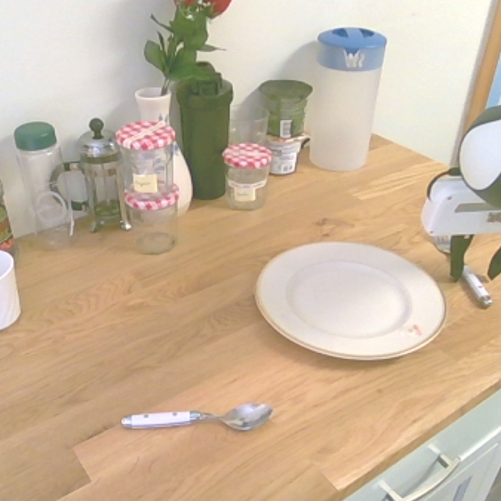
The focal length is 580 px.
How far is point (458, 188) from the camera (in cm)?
71.6
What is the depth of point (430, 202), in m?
0.740
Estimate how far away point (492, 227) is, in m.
0.757
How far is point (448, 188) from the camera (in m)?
0.719
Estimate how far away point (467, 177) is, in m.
0.593
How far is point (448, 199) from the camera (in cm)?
72.3
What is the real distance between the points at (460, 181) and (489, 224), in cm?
7.9
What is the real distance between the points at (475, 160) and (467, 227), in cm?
20.1
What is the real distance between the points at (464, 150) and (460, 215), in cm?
17.0
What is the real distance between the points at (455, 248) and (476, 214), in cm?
6.5
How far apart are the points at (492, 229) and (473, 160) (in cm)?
21.7
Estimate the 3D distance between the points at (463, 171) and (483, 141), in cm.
4.3
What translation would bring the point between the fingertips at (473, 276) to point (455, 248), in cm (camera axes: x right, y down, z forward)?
-4.8, -3.8, -5.1
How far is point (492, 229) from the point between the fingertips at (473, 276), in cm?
10.5
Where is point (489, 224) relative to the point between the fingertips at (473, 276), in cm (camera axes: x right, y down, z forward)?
-2.0, -6.7, -9.0
